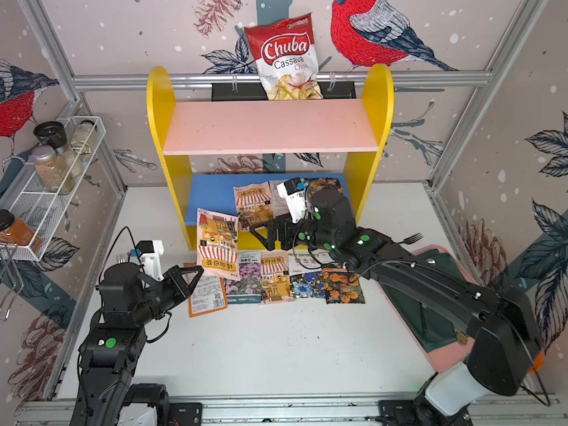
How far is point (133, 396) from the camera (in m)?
0.65
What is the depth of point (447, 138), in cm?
114.8
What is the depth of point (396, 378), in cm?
81.5
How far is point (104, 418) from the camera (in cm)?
45.4
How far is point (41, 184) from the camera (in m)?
0.76
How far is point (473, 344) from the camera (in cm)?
44.8
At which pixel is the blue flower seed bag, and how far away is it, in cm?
(298, 289), 95.5 cm
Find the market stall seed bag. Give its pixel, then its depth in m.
(275, 276), 0.986 m
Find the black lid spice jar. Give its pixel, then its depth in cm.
(53, 133), 74.2 cm
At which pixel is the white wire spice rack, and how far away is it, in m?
(24, 228), 0.653 m
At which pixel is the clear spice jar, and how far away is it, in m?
(80, 142), 0.847 m
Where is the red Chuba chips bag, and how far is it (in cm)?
(288, 65), 84.5 cm
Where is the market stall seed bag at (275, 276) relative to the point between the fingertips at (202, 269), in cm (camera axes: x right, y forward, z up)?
17.3, 25.4, -6.6
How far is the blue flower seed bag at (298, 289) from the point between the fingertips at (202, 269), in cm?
34.2
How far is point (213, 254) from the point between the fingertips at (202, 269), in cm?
4.9
